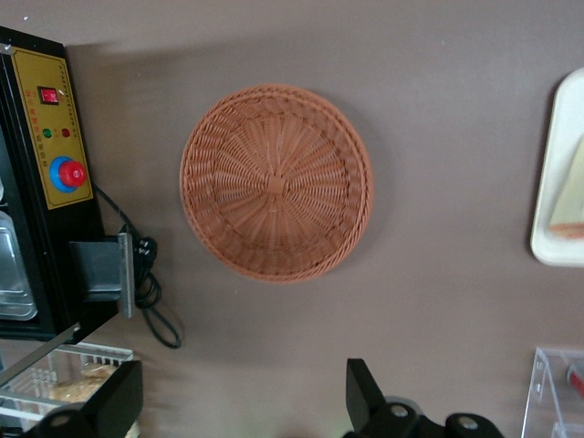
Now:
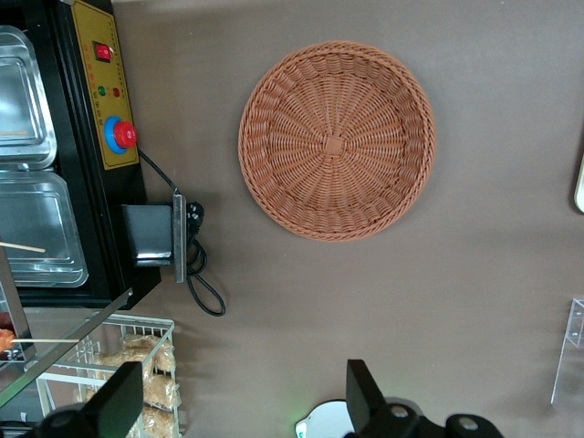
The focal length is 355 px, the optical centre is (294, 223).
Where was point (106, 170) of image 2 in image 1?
[49, 209]
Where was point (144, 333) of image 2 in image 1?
[104, 362]
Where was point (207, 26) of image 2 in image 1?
[154, 67]
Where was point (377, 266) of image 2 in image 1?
[328, 307]
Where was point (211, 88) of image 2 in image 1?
[160, 127]
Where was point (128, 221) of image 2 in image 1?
[76, 257]
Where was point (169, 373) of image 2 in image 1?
hidden
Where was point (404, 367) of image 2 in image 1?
hidden
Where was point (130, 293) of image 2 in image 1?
[77, 328]
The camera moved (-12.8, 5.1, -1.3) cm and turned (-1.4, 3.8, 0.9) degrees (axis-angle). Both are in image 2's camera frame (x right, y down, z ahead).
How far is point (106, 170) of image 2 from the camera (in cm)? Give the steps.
Match in image 1: (49, 209)
Lens distortion: small
Without the rotation = (49, 209) rotated by (1.4, -3.8, -0.9) degrees = (12, 204)
Parallax in x = 12 − 106 = -94 px
Pixels from centre = 12 − 294 = -282 px
Depth = (focal length × move right − pixels from centre × move ahead) / parallax = (355 × (-12.8) − (-282) × (-1.3)) / (-94) = (-4544 − 366.6) / (-94) = -4910.6 / (-94) = 52.2 cm
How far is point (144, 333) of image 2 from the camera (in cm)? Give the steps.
Match in image 1: (104, 362)
Lens distortion: small
Without the rotation = (104, 362) rotated by (1.4, -3.8, -0.9) degrees = (77, 360)
Parallax in x = 77 − 144 = -67 px
Pixels from centre = 77 − 294 = -217 px
Depth = (focal length × move right − pixels from centre × move ahead) / parallax = (355 × (-12.8) − (-217) × (-1.3)) / (-67) = (-4544 − 282.1) / (-67) = -4826.1 / (-67) = 72.0 cm
